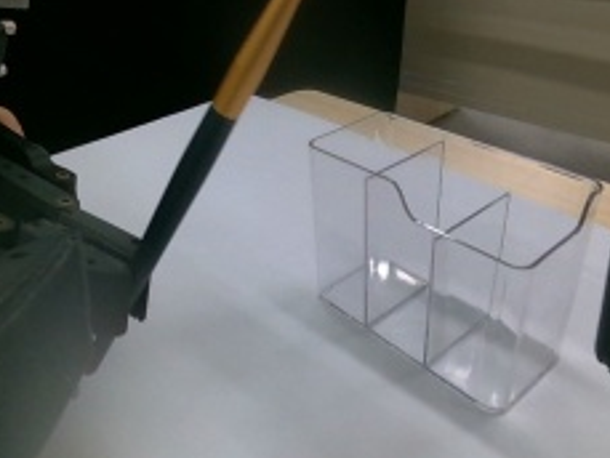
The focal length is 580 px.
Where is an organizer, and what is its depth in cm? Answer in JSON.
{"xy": [462, 296], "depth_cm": 25.0}
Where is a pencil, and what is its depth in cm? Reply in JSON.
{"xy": [249, 67], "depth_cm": 12.9}
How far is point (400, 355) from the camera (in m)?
0.303
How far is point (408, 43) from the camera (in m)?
1.794
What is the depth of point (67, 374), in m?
0.083
